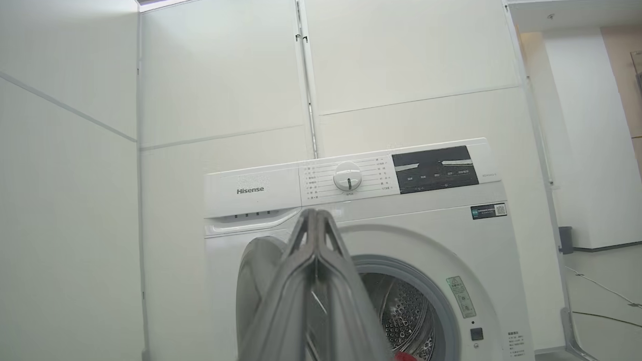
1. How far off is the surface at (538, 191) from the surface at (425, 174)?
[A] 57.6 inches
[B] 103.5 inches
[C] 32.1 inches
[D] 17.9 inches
[C]
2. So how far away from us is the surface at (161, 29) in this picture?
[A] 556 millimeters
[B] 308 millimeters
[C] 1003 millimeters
[C]
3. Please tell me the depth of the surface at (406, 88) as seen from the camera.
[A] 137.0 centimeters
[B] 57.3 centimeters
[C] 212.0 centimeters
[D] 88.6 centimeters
[D]
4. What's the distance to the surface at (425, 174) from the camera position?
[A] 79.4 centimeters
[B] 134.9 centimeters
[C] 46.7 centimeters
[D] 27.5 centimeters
[C]
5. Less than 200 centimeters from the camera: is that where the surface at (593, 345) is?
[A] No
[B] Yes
[B]
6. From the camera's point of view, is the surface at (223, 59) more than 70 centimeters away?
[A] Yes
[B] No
[A]
